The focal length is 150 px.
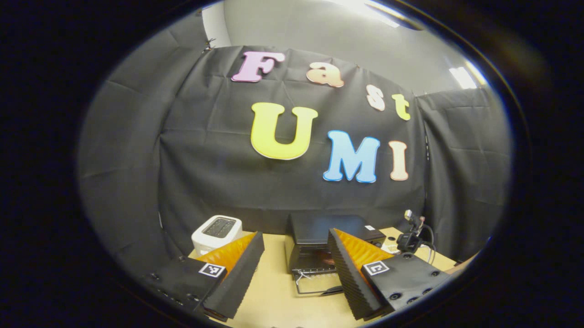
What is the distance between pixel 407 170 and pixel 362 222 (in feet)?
2.258

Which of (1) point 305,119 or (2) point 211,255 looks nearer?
(2) point 211,255

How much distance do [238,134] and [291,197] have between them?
17.74 inches

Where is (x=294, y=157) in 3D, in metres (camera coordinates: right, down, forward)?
(0.008, -0.057, 0.732)

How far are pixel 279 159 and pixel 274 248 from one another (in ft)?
1.624

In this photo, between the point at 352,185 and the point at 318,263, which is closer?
the point at 318,263

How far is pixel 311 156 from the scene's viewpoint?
75.6 cm

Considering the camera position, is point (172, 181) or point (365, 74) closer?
point (172, 181)

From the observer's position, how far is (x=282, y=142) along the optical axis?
0.733 metres

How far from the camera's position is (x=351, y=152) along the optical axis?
0.796 m

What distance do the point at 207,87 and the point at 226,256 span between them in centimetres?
92.4

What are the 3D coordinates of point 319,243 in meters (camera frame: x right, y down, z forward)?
(0.080, 0.259, 0.377)

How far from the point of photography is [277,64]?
703 mm

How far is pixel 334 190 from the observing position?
30.90 inches

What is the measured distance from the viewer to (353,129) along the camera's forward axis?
2.629 ft

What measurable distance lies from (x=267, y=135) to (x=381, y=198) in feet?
2.757

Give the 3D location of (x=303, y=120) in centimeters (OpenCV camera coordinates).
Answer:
(5.9, -28.4, 73.9)

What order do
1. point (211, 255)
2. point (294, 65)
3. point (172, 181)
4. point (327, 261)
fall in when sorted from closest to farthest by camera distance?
point (211, 255) < point (327, 261) < point (172, 181) < point (294, 65)

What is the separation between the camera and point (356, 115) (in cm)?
80.4

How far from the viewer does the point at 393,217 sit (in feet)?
2.686

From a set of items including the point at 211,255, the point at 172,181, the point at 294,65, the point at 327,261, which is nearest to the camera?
the point at 211,255

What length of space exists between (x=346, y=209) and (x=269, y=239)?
480 mm

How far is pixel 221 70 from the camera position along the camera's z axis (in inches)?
24.86
